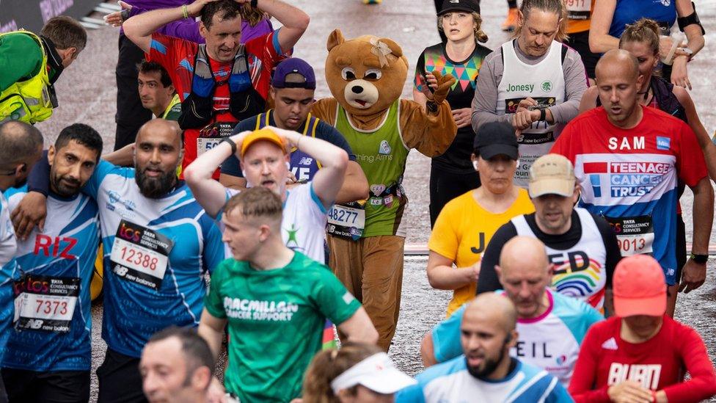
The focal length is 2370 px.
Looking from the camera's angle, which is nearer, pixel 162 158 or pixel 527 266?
pixel 527 266

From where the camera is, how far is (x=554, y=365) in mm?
10203

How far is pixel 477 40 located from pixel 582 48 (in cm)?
240

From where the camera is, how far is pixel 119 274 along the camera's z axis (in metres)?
11.8

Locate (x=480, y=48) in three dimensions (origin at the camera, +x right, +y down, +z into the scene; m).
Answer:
(0.84, -1.05, 16.23)

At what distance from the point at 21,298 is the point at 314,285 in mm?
2367

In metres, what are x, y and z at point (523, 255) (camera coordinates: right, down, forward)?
(0.69, 0.23, 9.87)

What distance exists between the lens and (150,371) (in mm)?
8750

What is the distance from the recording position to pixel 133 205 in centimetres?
1184

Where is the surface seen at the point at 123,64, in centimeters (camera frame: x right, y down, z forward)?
(-198, -115, 2006)

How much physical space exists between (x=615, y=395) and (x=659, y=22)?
7750mm

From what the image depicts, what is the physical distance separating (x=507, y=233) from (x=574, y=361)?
0.94 metres

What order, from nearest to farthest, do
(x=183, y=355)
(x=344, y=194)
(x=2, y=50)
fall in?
(x=183, y=355)
(x=344, y=194)
(x=2, y=50)

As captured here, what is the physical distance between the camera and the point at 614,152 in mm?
13312

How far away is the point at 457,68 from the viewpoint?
1609cm

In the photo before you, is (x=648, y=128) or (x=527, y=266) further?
(x=648, y=128)

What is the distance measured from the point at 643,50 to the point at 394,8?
20.2 meters

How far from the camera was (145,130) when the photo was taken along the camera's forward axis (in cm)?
1184

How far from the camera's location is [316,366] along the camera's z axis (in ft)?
28.5

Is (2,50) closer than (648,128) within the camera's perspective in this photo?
No

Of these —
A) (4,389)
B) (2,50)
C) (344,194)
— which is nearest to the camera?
(4,389)

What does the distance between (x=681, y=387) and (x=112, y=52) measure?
871 inches

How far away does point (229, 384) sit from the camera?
33.9 feet
